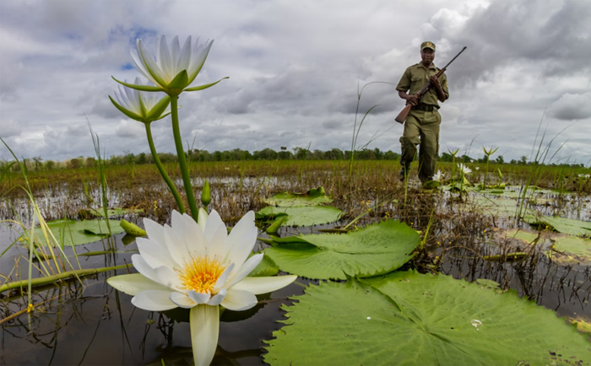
1. whats closer to the camera the surface at (x=164, y=234) or the rifle at (x=423, y=91)
The surface at (x=164, y=234).
2. Is the surface at (x=132, y=98) nearer the camera than the surface at (x=233, y=301) is?
No.
3. From the camera, how far is the surface at (x=198, y=314)? Round it.
0.67m.
4. Give an estimate of the distance between the surface at (x=164, y=234) and the rifle at (x=423, y=91). Round it.
3.05m.
5. need distance the surface at (x=233, y=301) to the surface at (x=198, y=314)
Round it.
0.07m.
